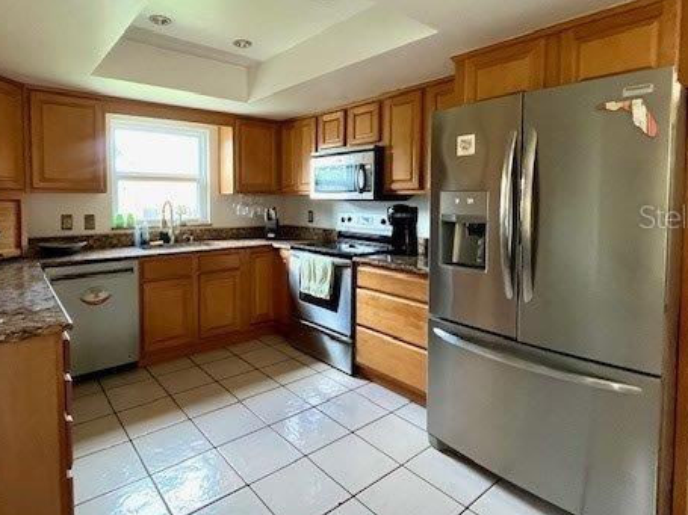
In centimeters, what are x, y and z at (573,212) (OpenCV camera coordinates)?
(87, -19, 167)

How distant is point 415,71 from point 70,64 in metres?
2.18

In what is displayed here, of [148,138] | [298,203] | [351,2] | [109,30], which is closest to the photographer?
[109,30]

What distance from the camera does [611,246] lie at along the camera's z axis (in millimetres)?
1613

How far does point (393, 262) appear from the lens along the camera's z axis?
9.15ft

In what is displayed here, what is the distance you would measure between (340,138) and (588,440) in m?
2.61

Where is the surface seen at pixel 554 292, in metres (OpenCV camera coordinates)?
(0.82, 0.12, 1.75)

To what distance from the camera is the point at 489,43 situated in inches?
81.2

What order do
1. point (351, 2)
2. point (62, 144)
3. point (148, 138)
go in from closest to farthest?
point (351, 2) < point (62, 144) < point (148, 138)

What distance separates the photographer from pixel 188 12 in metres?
2.19

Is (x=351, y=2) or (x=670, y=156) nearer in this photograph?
(x=670, y=156)

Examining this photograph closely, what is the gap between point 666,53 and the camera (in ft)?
5.37

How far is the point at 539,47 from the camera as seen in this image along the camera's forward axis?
1.92 m

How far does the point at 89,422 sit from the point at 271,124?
294cm

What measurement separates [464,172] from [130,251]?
257 centimetres

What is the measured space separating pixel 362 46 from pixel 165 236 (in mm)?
2363

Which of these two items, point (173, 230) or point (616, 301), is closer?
point (616, 301)

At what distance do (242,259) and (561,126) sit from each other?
2660 millimetres

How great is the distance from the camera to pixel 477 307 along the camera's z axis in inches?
78.6

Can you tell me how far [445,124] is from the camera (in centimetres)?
203

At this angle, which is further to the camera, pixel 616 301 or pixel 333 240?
pixel 333 240

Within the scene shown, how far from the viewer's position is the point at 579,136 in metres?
1.62

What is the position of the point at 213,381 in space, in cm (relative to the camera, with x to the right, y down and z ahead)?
(-95, 88, 293)
